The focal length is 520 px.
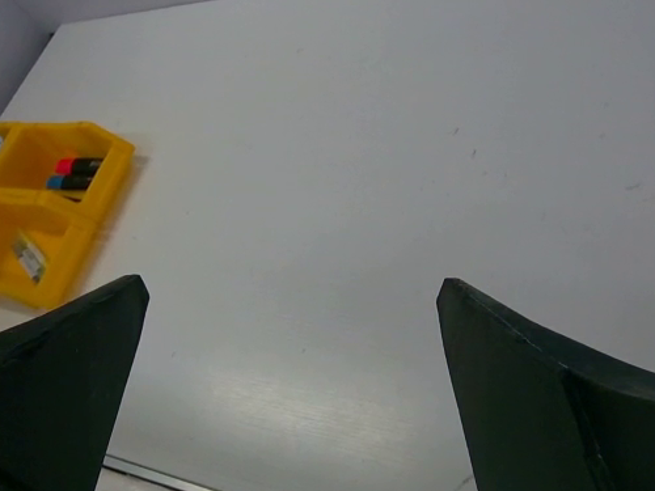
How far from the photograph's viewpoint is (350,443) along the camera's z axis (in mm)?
443

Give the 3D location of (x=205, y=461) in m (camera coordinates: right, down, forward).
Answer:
(-0.113, 0.198, 0.474)

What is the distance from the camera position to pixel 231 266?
1.868 feet

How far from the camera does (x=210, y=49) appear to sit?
0.78 metres

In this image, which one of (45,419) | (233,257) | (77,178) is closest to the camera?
(45,419)

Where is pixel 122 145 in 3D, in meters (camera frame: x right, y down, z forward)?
(-0.275, -0.133, 0.673)

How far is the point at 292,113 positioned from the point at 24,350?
1.958ft

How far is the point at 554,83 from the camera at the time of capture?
55.1 centimetres

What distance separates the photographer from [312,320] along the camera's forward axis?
50.8 cm

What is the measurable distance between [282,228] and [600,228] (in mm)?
313

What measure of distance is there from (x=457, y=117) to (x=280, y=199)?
0.717 feet

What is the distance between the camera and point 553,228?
476 mm

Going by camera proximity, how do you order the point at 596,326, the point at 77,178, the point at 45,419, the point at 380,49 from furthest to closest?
1. the point at 77,178
2. the point at 380,49
3. the point at 596,326
4. the point at 45,419

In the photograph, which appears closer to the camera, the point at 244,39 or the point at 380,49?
the point at 380,49

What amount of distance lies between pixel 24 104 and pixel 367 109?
652 mm

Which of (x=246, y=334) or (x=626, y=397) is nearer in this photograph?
(x=626, y=397)

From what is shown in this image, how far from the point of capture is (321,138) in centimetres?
61.9

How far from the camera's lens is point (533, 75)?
0.56m

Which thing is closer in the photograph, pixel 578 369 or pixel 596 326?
pixel 578 369

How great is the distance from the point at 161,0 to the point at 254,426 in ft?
2.46

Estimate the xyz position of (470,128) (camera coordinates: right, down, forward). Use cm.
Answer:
(15.5, -12.6, 55.7)

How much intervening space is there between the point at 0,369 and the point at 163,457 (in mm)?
458

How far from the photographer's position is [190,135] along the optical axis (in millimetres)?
696
